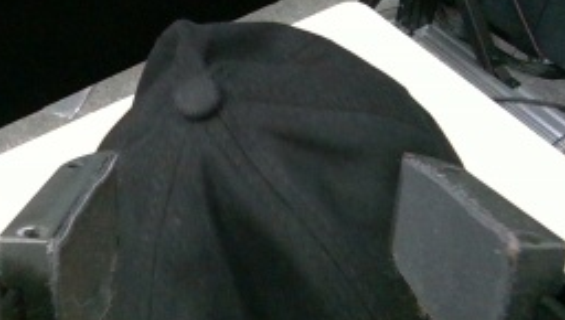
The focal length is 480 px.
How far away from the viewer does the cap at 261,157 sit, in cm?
Approximately 15.9 centimeters.

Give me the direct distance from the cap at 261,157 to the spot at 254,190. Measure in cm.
Roughly 1.1 centimeters in a straight line.

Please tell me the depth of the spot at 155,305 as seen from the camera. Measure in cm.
15.8 centimeters from the camera.

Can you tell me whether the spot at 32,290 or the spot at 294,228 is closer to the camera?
The spot at 32,290 is closer.

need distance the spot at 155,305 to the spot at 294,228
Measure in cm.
Roughly 5.4 centimeters.

